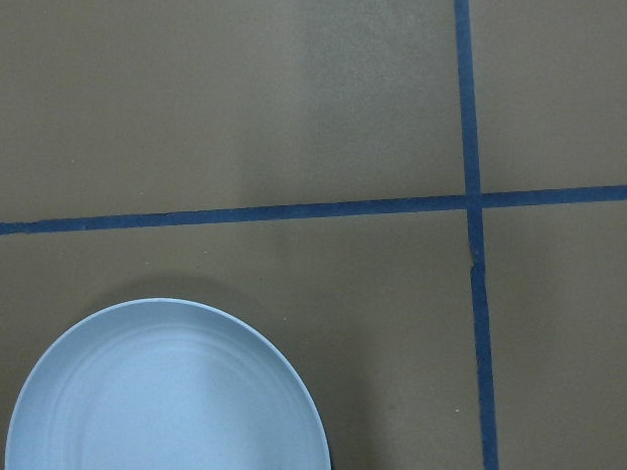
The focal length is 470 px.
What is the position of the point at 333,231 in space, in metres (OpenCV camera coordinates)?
(0.015, -0.002, 0.337)

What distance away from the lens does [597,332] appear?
0.31m

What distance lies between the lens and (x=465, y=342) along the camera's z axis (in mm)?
321

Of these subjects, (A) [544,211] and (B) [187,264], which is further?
(B) [187,264]

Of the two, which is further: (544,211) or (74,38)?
(74,38)

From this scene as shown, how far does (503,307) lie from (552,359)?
0.152 ft

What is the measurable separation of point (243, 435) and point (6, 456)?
0.17 meters

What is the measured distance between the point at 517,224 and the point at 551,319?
0.222 ft

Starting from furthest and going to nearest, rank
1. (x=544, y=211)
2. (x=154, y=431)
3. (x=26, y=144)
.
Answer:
(x=26, y=144) > (x=154, y=431) > (x=544, y=211)

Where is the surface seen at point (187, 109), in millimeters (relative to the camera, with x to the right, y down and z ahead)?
(-96, -96, 356)

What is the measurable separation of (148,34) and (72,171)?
0.12m

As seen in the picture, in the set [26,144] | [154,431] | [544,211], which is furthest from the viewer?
[26,144]

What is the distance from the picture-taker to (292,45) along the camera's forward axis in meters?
0.35

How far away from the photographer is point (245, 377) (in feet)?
1.09

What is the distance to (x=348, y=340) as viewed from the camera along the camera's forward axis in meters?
0.33

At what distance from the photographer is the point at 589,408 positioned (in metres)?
0.31

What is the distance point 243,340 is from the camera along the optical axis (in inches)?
12.75

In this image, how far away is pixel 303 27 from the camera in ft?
1.14

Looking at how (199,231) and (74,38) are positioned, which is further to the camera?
(74,38)

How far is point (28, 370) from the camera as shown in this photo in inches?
14.33

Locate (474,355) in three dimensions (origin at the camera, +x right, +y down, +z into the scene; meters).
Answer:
(0.111, 0.083, 0.320)

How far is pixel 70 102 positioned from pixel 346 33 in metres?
0.22
